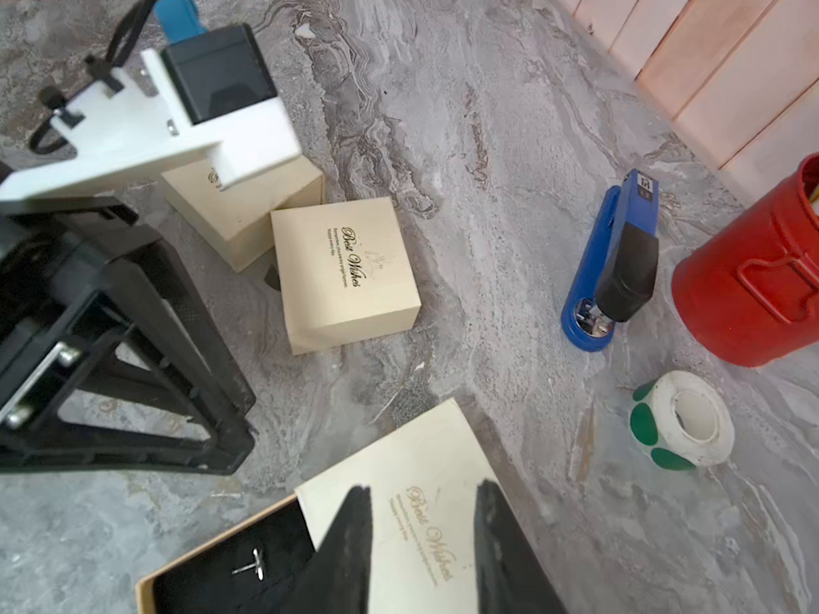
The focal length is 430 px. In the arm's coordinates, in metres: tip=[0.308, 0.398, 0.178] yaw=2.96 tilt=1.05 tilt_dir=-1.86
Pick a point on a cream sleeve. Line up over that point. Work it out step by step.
Cream sleeve: pixel (423, 525)
Where the gripper would land: (381, 539)
Error right in the picture ~ 0.019 m
Error up in the picture ~ 0.006 m
Picture right, in the arm's axes = (cos(yaw), sin(yaw)) = (cos(2.96), sin(2.96)) = (-0.984, 0.181)
Picture up, in the arm's axes = (-sin(yaw), cos(yaw)) = (-0.181, -0.984)
Move = error right * picture right + error up * picture up = 0.019 * (-0.984, 0.181) + 0.006 * (-0.181, -0.984) = (-0.020, -0.002) m
Target = tip + move = (0.308, 0.398) + (-0.020, -0.002) = (0.288, 0.396) m
Distance to move = sqrt((-0.020)**2 + (-0.002)**2) = 0.02010 m
Lined up before moving (within 0.02 m)? 0.02010 >= 0.02, so no
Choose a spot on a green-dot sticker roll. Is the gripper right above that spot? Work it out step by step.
Green-dot sticker roll: pixel (683, 417)
Where the gripper would land: (381, 539)
Error right in the picture ~ 0.186 m
Error up in the picture ~ 0.065 m
Picture right, in the arm's axes = (cos(yaw), sin(yaw)) = (cos(2.96), sin(2.96)) = (-0.984, 0.181)
Picture up, in the arm's axes = (-sin(yaw), cos(yaw)) = (-0.181, -0.984)
Move = error right * picture right + error up * picture up = 0.186 * (-0.984, 0.181) + 0.065 * (-0.181, -0.984) = (-0.195, -0.030) m
Target = tip + move = (0.308, 0.398) + (-0.195, -0.030) = (0.113, 0.368) m
Distance to move = sqrt((-0.195)**2 + (-0.030)**2) = 0.197 m
Lined up (within 0.02 m)? 0.197 >= 0.02, so no
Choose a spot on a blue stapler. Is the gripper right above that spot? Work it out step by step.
Blue stapler: pixel (614, 271)
Where the gripper would land: (381, 539)
Error right in the picture ~ 0.136 m
Error up in the picture ~ 0.138 m
Picture right, in the arm's axes = (cos(yaw), sin(yaw)) = (cos(2.96), sin(2.96)) = (-0.984, 0.181)
Picture up, in the arm's axes = (-sin(yaw), cos(yaw)) = (-0.181, -0.984)
Move = error right * picture right + error up * picture up = 0.136 * (-0.984, 0.181) + 0.138 * (-0.181, -0.984) = (-0.159, -0.111) m
Target = tip + move = (0.308, 0.398) + (-0.159, -0.111) = (0.149, 0.287) m
Distance to move = sqrt((-0.159)**2 + (-0.111)**2) = 0.194 m
Lined up (within 0.02 m)? 0.194 >= 0.02, so no
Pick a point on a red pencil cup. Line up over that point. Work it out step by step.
Red pencil cup: pixel (784, 277)
Where the gripper would land: (381, 539)
Error right in the picture ~ 0.233 m
Error up in the picture ~ 0.129 m
Picture right, in the arm's axes = (cos(yaw), sin(yaw)) = (cos(2.96), sin(2.96)) = (-0.984, 0.181)
Picture up, in the arm's axes = (-sin(yaw), cos(yaw)) = (-0.181, -0.984)
Move = error right * picture right + error up * picture up = 0.233 * (-0.984, 0.181) + 0.129 * (-0.181, -0.984) = (-0.253, -0.085) m
Target = tip + move = (0.308, 0.398) + (-0.253, -0.085) = (0.055, 0.313) m
Distance to move = sqrt((-0.253)**2 + (-0.085)**2) = 0.267 m
Lined up before moving (within 0.02 m)? 0.267 >= 0.02, so no
